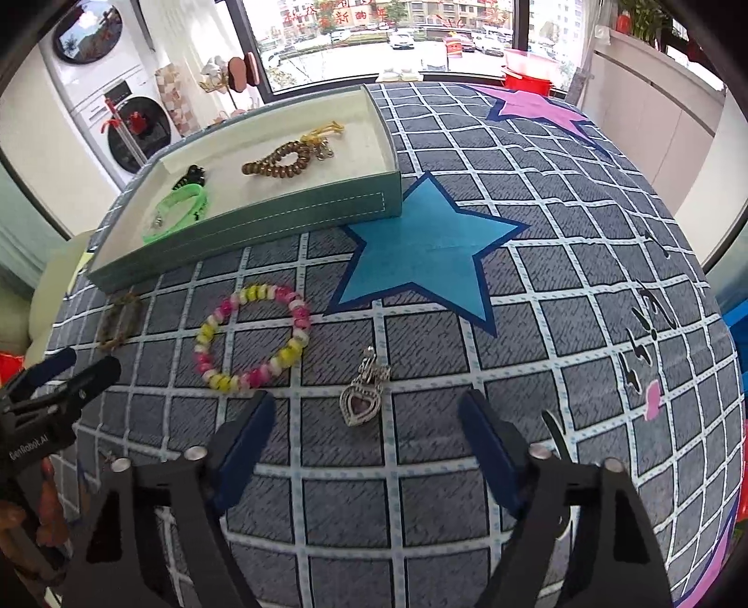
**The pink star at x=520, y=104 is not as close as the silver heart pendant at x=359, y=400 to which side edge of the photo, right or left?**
Left.

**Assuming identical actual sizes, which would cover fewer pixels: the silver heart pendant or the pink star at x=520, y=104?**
The pink star.

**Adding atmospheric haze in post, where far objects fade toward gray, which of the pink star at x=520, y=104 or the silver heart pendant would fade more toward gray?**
The pink star.

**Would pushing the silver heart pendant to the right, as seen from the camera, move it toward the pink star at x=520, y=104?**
Yes.

